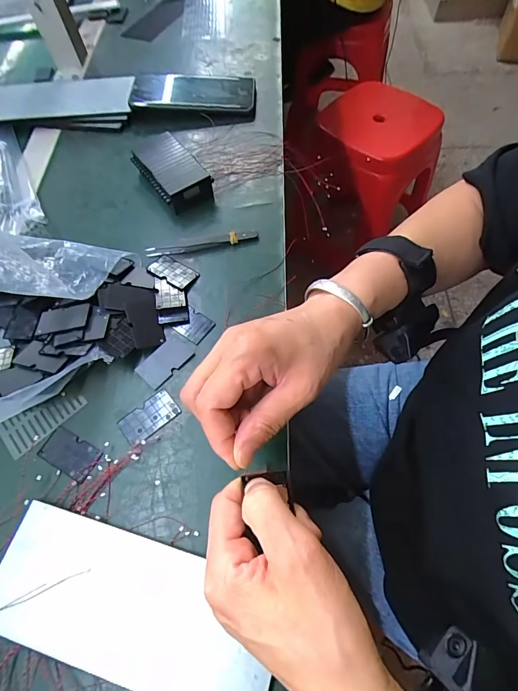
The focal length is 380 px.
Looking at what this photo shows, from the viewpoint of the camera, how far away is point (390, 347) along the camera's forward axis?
0.32m

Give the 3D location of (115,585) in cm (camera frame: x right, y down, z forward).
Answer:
(-10.0, 16.8, 26.3)

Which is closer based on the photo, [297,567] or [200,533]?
[297,567]

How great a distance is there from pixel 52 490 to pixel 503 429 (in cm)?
33.2

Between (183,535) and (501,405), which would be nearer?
(501,405)

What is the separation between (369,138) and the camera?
973 millimetres

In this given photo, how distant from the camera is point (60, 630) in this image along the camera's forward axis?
25.1 centimetres

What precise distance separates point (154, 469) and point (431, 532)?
23.3cm

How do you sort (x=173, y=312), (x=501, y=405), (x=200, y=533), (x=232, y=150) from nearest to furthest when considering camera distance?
(x=501, y=405) → (x=200, y=533) → (x=173, y=312) → (x=232, y=150)

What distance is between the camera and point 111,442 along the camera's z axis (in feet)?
1.03

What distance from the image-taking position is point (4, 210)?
0.43 m

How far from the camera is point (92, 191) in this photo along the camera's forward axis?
0.45 m

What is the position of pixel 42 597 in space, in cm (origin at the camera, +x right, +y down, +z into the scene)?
(-14.9, 17.4, 25.9)

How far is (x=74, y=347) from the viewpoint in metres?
0.33

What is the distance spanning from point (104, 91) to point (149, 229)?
0.804ft

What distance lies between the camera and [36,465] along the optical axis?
1.010 ft

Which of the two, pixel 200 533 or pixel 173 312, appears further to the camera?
pixel 173 312

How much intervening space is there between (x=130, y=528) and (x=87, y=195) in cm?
37.5

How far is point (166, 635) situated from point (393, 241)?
32.6 cm

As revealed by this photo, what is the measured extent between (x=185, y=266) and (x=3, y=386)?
0.20m

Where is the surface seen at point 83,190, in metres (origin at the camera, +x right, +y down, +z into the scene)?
(-0.212, -0.188, 0.455)

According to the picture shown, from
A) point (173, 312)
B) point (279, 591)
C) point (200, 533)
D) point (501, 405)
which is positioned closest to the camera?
point (279, 591)

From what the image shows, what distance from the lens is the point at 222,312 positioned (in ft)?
1.19
